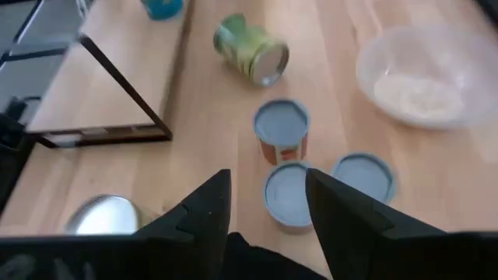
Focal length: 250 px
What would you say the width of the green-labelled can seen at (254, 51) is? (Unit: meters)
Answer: It's about 0.068 m across.
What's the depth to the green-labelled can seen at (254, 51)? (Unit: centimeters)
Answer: 33.2 cm.
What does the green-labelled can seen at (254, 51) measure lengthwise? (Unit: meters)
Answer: 0.112 m, roughly.
